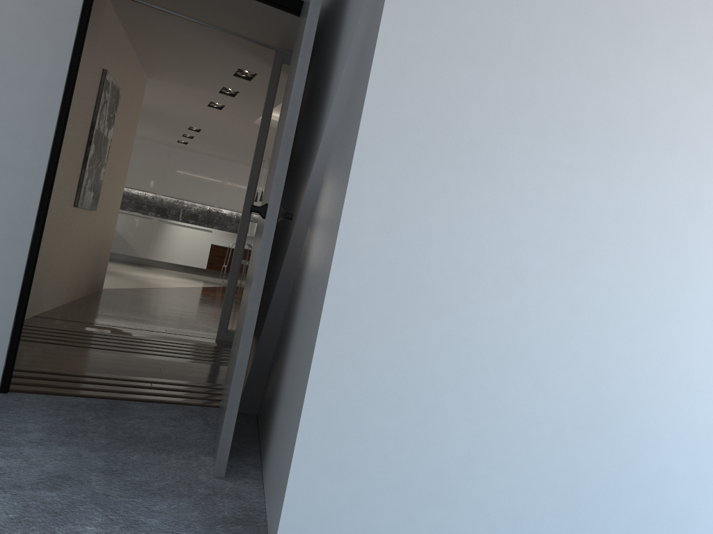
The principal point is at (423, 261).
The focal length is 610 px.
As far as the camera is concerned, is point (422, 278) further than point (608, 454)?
No

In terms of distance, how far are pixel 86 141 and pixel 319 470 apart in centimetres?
442

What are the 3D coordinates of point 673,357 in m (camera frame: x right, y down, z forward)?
(0.83, 0.32, 2.03)

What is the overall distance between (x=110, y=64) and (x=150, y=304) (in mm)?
2489

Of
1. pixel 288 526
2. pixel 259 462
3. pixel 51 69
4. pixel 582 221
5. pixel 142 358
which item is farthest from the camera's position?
pixel 142 358

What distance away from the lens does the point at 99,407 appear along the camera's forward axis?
2.69 meters

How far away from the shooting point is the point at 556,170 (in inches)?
73.8

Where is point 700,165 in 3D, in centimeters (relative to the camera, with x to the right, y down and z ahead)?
(92, -32, 204)

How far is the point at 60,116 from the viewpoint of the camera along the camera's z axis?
265 cm

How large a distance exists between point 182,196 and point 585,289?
12.3 m

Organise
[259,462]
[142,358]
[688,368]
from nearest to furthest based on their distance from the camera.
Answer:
[688,368] < [259,462] < [142,358]

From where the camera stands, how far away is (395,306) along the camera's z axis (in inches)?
68.1

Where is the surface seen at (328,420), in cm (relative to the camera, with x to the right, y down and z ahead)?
(-26, 44, 168)

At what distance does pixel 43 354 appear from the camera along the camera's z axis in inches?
136

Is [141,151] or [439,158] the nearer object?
[439,158]

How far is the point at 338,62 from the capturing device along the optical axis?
7.29 ft

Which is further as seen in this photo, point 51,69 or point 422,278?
point 51,69

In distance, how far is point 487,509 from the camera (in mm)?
1839

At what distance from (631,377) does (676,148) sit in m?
0.76

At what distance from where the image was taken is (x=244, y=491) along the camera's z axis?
82.4 inches

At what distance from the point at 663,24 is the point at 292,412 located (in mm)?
1697

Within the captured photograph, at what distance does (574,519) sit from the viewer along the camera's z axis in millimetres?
1935

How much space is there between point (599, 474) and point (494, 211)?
912mm
